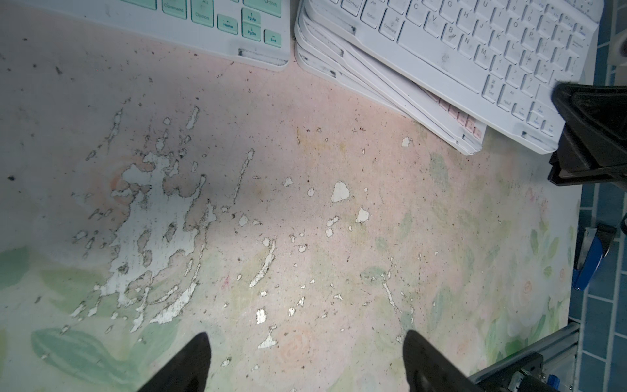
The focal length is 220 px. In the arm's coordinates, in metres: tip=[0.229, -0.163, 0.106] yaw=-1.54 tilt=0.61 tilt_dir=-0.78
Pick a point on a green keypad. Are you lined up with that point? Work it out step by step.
Green keypad: at (227, 23)
Where the gripper would land if lowered vertically: (256, 262)
Gap right in the image ≈ -0.020 m
Gap up in the image ≈ 0.166 m
Image right, in the arm's axes = (cos(yaw), sin(yaw)) = (cos(-1.54), sin(-1.54)) = (0.031, -1.000)
Image up, in the arm's axes = (-sin(yaw), cos(yaw)) = (1.000, 0.031)
Move = gap right * image right + gap up * image up = -0.020 * (0.031, -1.000) + 0.166 * (1.000, 0.031) = (0.165, 0.025) m
Target = tip + move = (0.229, -0.163) + (0.165, 0.025) = (0.394, -0.138) m
Distance to move = sqrt(0.165^2 + 0.025^2) = 0.167 m
Lined up (within 0.02 m)? 0.167 >= 0.02, so no
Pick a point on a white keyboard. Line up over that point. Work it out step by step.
White keyboard: at (488, 53)
Where the gripper would land if lowered vertically: (256, 262)
Gap right in the image ≈ 0.201 m
Gap up in the image ≈ 0.173 m
Image right, in the arm's axes = (cos(yaw), sin(yaw)) = (cos(-1.54), sin(-1.54)) = (0.031, -1.000)
Image up, in the arm's axes = (-sin(yaw), cos(yaw)) = (1.000, 0.031)
Move = gap right * image right + gap up * image up = 0.201 * (0.031, -1.000) + 0.173 * (1.000, 0.031) = (0.179, -0.196) m
Target = tip + move = (0.229, -0.163) + (0.179, -0.196) = (0.408, -0.359) m
Distance to move = sqrt(0.179^2 + (-0.196)^2) = 0.265 m
Lined up to begin with (within 0.02 m)? 0.265 >= 0.02, so no
